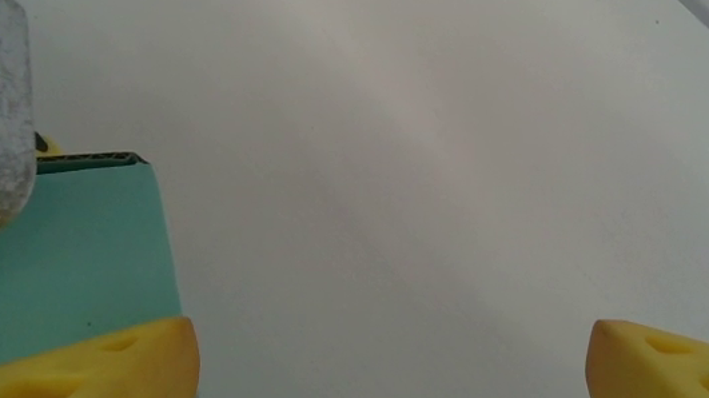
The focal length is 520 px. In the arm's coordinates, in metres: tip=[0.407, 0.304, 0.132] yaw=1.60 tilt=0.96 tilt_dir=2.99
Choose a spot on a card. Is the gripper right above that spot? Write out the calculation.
Card: at (71, 250)
Going straight down, the gripper lands at: (323, 378)
Error right in the picture ~ -0.062 m
Error up in the picture ~ 0.017 m
Picture right, in the arm's axes = (cos(yaw), sin(yaw)) = (cos(1.60), sin(1.60)) = (-0.029, 1.000)
Picture up, in the arm's axes = (-sin(yaw), cos(yaw)) = (-1.000, -0.029)
Move = error right * picture right + error up * picture up = -0.062 * (-0.029, 1.000) + 0.017 * (-1.000, -0.029) = (-0.015, -0.062) m
Target = tip + move = (0.407, 0.304) + (-0.015, -0.062) = (0.392, 0.242) m
Length of the move = sqrt((-0.015)**2 + (-0.062)**2) = 0.064 m
Lined up (within 0.02 m)? 0.064 >= 0.02, so no
